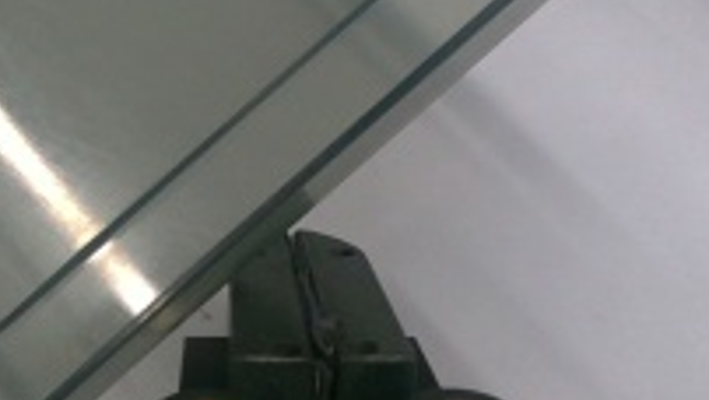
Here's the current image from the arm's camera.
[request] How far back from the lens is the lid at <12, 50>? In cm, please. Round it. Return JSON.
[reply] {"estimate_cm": 13}
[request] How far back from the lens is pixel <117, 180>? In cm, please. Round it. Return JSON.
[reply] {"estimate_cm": 11}
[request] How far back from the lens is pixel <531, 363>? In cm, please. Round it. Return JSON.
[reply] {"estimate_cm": 13}
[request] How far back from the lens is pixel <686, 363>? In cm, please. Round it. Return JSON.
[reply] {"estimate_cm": 13}
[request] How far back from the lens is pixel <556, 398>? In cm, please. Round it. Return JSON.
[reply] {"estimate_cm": 13}
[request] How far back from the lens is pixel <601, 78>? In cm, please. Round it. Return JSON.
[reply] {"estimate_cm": 15}
